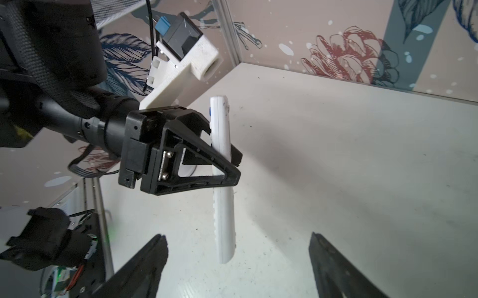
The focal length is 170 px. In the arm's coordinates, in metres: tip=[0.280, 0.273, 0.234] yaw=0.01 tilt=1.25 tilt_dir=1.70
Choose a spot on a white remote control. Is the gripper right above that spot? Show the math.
White remote control: at (224, 227)
Where the gripper would land: (284, 287)
Offset right in the image ≈ -0.041 m
Offset up in the image ≈ 0.038 m
Image right, in the arm's axes = (cos(yaw), sin(yaw)) = (cos(0.01), sin(0.01)) = (1.000, 0.010)
Image up, in the arm's axes = (-sin(yaw), cos(yaw)) = (-0.010, 1.000)
Move = offset right * image right + offset up * image up = -0.041 * (1.000, 0.010) + 0.038 * (-0.010, 1.000) = (-0.041, 0.038) m
Goal = tip + move = (0.280, 0.273) + (-0.041, 0.038) = (0.239, 0.311) m
Distance to move = sqrt((-0.041)^2 + 0.038^2) = 0.056 m
Lined up (within 0.02 m)? 0.056 >= 0.02, so no
